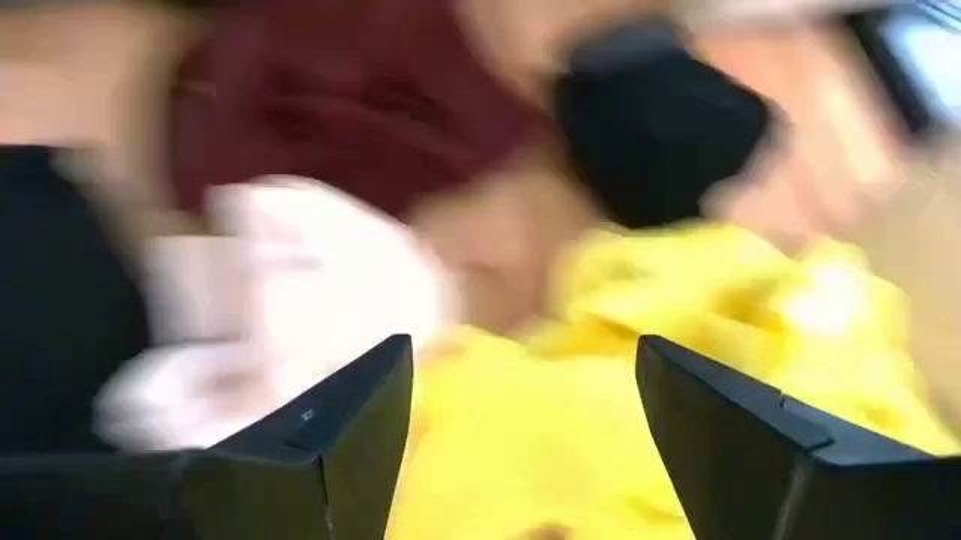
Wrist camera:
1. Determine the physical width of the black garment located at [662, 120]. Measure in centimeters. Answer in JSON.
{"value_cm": 10.7}
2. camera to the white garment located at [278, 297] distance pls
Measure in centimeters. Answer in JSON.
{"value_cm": 18.8}
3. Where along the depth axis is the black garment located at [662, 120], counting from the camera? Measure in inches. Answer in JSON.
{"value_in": 10.0}
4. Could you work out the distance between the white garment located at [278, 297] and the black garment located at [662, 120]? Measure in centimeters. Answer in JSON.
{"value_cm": 20.5}
